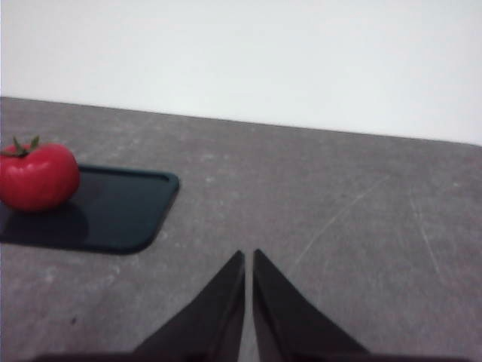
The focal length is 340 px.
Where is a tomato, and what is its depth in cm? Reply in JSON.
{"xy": [38, 176], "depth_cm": 33.2}
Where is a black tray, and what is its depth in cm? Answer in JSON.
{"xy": [114, 215], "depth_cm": 37.1}
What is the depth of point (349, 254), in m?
0.358
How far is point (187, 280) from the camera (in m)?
0.304
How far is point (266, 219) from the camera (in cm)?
40.2
